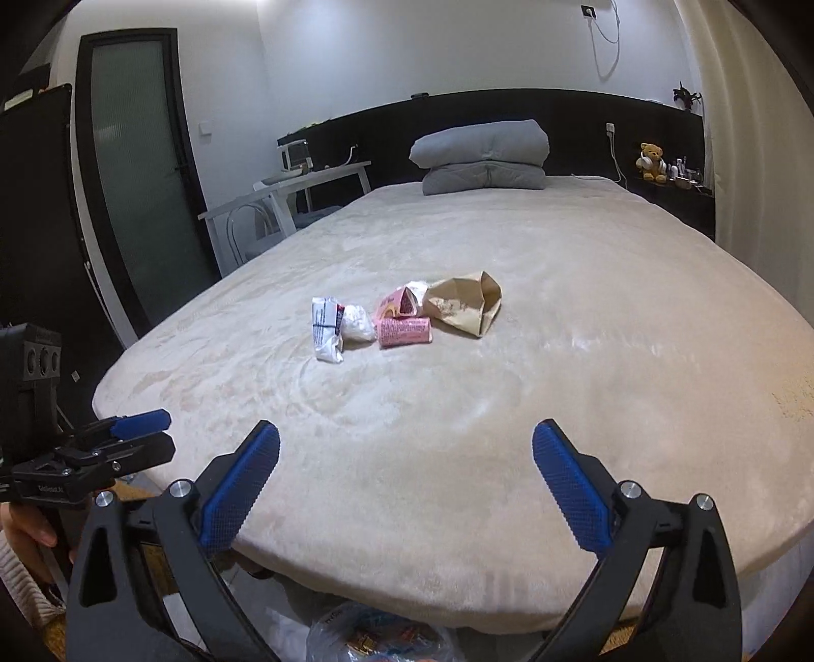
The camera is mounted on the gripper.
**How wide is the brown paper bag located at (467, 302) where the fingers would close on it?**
~0.088 m

